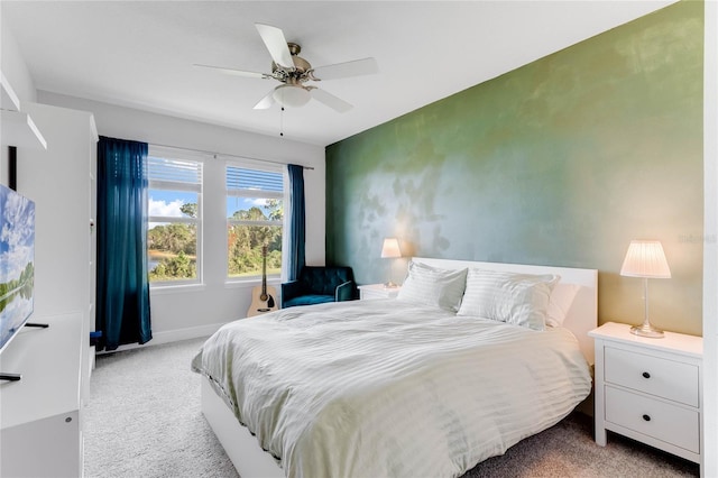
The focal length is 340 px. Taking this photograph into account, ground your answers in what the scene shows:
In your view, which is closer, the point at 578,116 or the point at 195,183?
the point at 578,116

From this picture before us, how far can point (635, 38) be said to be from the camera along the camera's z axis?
7.48ft

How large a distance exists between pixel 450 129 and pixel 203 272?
3408 mm

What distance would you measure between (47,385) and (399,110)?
146 inches

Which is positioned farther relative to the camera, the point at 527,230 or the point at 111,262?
the point at 111,262

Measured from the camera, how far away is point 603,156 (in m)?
2.45

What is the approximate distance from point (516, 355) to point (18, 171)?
141 inches

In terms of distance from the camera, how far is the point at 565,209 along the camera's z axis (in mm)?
2645

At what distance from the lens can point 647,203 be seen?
225 centimetres

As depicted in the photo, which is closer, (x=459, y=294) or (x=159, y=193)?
(x=459, y=294)

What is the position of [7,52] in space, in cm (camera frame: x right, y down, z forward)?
(-236, -125, 229)

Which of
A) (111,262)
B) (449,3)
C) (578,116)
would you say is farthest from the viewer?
(111,262)

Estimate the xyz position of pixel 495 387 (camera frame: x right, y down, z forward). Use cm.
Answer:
(66, 72, 166)

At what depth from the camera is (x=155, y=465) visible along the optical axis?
6.30 feet

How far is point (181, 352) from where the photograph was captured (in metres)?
3.74

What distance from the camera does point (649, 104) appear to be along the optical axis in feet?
7.35

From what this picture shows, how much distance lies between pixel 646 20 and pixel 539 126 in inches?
33.8

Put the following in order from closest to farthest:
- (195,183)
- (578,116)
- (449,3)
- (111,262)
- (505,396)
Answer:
(505,396) < (449,3) < (578,116) < (111,262) < (195,183)

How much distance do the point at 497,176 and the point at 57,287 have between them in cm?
371

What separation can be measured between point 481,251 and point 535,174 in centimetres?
83

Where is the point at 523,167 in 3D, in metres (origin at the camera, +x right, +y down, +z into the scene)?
(1.40, -0.61, 2.91)

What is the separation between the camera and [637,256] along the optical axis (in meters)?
2.03

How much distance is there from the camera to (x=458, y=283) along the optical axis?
9.55 feet
